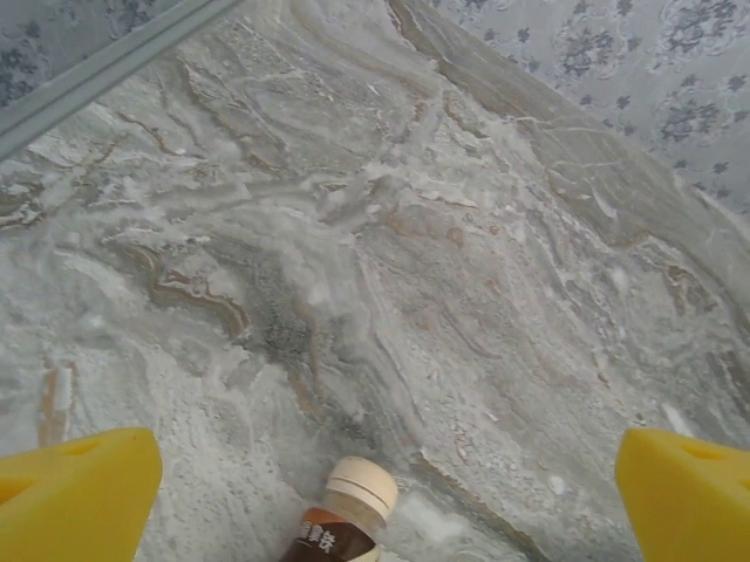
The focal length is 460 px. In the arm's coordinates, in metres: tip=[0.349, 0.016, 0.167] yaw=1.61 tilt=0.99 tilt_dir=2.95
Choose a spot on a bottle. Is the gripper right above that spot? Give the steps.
Bottle: at (340, 529)
Going straight down, the gripper lands at: (282, 498)
Error right in the picture ≈ 0.021 m
Error up in the picture ≈ -0.013 m
Picture right, in the arm's axes = (cos(yaw), sin(yaw)) = (cos(1.61), sin(1.61)) = (-0.039, 0.999)
Picture up, in the arm's axes = (-sin(yaw), cos(yaw)) = (-0.999, -0.039)
Move = error right · picture right + error up · picture up = 0.021 · (-0.039, 0.999) + (-0.013) · (-0.999, -0.039) = (0.012, 0.021) m
New position = tip + move = (0.349, 0.016) + (0.012, 0.021) = (0.361, 0.037) m
Length of the move = √(0.012² + 0.021²) = 0.024 m
Lined up (within 0.02 m)? 0.024 ≥ 0.02, so no
